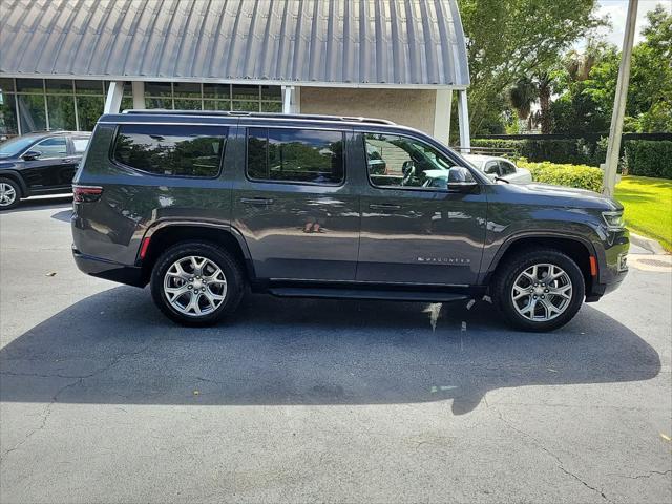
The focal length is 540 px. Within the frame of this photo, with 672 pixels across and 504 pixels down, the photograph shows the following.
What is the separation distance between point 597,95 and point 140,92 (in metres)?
23.9

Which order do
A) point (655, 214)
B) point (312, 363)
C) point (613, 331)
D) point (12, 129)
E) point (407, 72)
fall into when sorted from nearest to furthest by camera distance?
point (312, 363) → point (613, 331) → point (655, 214) → point (407, 72) → point (12, 129)

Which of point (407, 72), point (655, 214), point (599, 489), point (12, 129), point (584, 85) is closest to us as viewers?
point (599, 489)

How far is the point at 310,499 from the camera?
2.86m

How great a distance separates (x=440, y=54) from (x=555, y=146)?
637 inches

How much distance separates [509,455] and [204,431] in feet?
6.27

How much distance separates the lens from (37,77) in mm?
17078

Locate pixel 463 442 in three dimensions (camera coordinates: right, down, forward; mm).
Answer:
(804, 1202, 3426)

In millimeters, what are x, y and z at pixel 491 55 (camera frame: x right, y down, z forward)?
(7287, -9201, 25391)

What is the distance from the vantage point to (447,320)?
563 centimetres

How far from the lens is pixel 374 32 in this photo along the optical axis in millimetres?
17875

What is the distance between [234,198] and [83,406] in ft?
7.09

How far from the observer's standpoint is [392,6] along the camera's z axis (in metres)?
18.8

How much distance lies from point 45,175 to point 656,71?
24099 millimetres

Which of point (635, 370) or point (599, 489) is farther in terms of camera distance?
point (635, 370)

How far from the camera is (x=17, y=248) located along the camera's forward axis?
27.7 ft

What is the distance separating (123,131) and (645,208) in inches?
540

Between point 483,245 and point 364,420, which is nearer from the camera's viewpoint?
point 364,420

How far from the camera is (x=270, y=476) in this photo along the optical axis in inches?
120

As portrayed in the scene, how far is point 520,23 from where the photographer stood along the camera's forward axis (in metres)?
25.6

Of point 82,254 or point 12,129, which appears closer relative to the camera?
point 82,254

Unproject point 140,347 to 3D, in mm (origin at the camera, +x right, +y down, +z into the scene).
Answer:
(-1729, 839, 4797)

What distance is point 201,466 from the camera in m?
3.12
